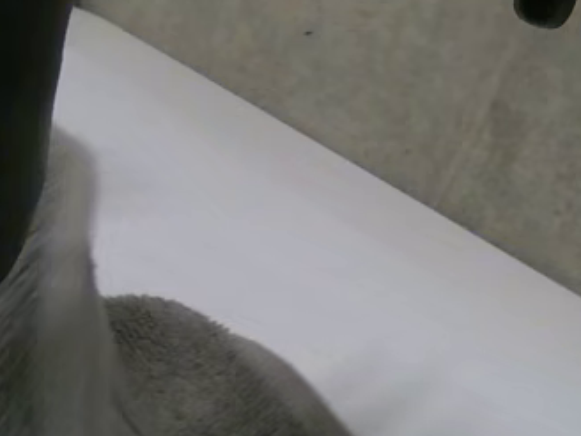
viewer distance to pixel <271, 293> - 18 inches.
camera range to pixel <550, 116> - 24 inches.
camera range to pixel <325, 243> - 21 inches.
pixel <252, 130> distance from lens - 28 inches.
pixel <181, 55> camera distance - 33 inches.
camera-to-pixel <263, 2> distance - 30 inches.
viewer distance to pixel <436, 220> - 26 inches.
